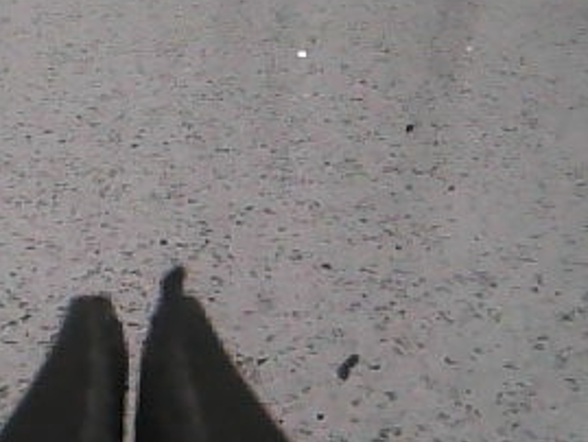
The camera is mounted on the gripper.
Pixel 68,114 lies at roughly 376 millimetres from the camera.
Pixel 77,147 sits 353 millimetres from the camera.
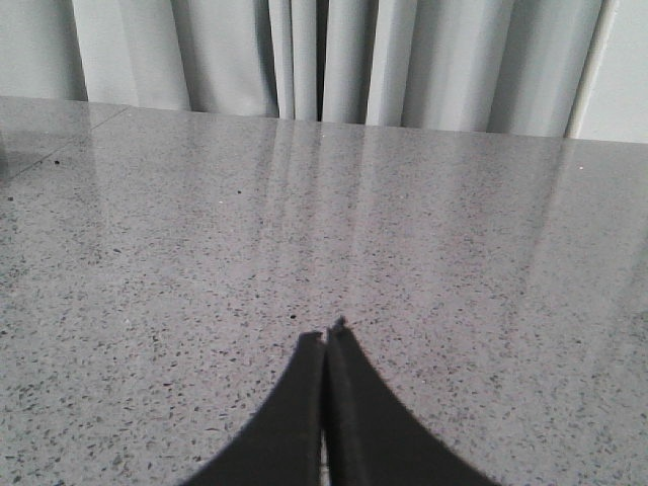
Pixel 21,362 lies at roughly 221 millimetres from the camera.
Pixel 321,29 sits 629 millimetres from the camera.
